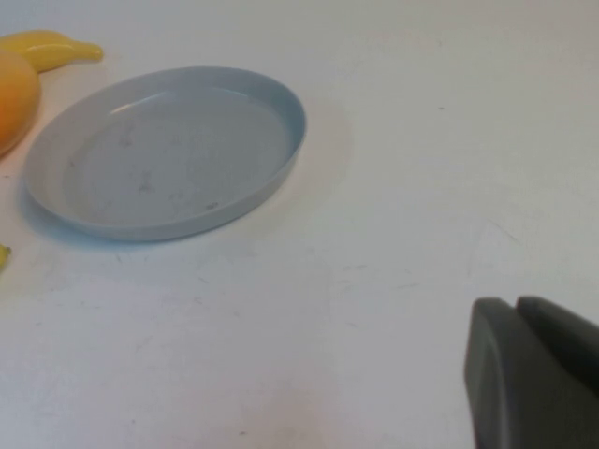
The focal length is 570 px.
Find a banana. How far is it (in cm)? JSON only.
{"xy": [49, 50], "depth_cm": 49.7}
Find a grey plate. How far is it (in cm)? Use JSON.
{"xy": [169, 153], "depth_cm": 39.3}
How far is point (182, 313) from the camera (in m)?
0.291
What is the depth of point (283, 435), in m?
0.237
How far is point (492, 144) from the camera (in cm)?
37.3
